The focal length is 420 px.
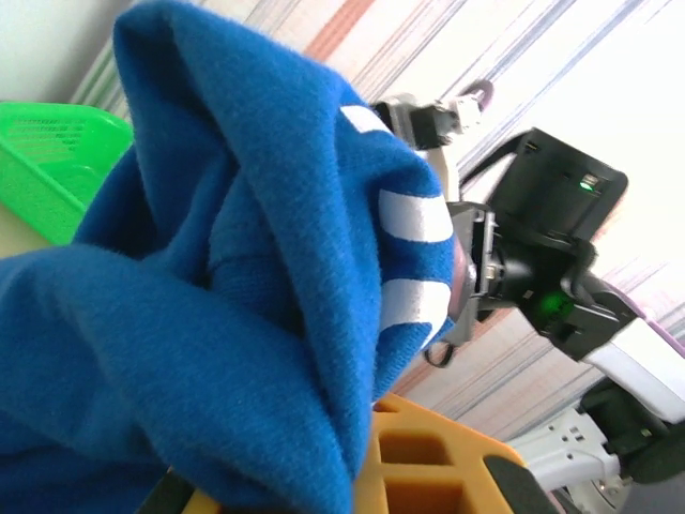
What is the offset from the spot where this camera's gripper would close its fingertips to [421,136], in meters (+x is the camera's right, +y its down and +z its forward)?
(0.043, -0.097, 0.128)

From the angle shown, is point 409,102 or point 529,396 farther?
point 529,396

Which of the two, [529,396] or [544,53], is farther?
[529,396]

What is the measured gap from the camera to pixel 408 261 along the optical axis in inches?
3.34

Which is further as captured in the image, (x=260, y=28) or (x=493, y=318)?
(x=493, y=318)

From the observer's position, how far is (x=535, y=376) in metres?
0.759

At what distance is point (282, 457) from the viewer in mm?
53

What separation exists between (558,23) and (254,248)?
2.371 ft

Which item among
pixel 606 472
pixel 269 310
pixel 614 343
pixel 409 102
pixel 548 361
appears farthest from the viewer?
pixel 548 361

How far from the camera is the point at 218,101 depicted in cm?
6.5

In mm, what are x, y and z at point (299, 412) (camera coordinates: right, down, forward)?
(-5, 22, 57)

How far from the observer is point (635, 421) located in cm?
42.1

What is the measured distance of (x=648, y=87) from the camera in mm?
614

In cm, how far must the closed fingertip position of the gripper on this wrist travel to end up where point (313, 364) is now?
3.7

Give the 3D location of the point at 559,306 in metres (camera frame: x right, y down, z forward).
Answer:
(0.148, 0.035, 0.277)

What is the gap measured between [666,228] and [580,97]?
0.254 metres

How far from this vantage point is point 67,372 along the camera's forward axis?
7.6 cm

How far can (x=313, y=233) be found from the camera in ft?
0.204

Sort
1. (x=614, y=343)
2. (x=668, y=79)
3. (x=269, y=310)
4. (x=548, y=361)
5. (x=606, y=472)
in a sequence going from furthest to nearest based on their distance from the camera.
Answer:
1. (x=548, y=361)
2. (x=668, y=79)
3. (x=606, y=472)
4. (x=614, y=343)
5. (x=269, y=310)

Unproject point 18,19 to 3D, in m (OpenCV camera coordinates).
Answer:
(-0.468, -0.343, 0.606)

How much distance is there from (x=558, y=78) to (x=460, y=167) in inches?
7.51

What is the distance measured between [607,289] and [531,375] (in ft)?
1.751

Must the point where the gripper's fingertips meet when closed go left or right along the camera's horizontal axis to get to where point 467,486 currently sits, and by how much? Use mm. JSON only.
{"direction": "right", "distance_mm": 17}

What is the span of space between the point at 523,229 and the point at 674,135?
1.857 feet

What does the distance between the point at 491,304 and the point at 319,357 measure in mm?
232

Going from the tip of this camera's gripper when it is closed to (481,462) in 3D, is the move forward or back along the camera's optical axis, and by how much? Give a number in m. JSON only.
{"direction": "back", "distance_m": 0.033}

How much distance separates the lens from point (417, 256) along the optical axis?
0.276 feet
